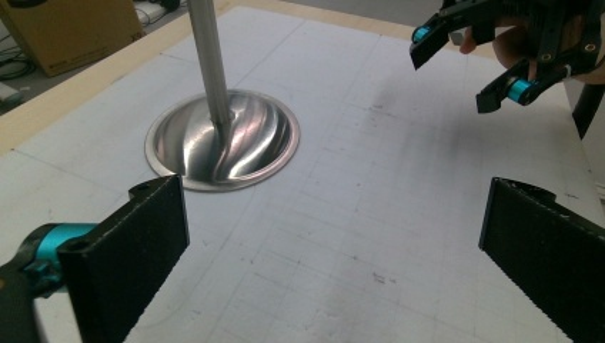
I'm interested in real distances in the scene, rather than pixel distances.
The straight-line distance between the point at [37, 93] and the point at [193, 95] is 152 cm.
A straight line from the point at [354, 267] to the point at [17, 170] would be 29 cm long.
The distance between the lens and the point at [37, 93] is 139 cm.
